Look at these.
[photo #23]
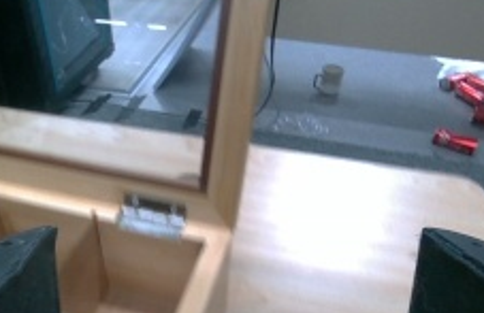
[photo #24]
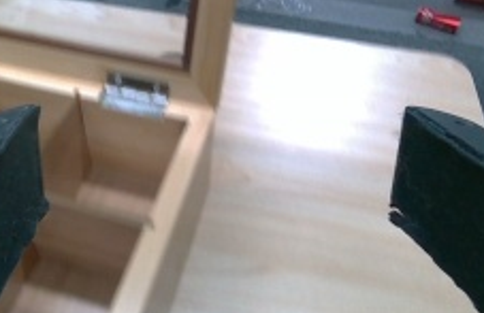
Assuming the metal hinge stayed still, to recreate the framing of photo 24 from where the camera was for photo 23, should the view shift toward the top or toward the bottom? Toward the bottom
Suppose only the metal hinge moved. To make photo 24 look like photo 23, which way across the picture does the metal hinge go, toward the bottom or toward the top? Toward the bottom
